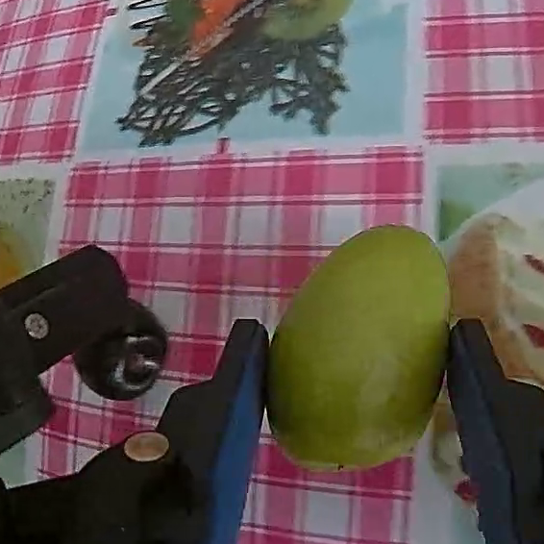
What would you say the width of the large green fruit at 357,350 is, in inches?
Approximately 1.4 in.
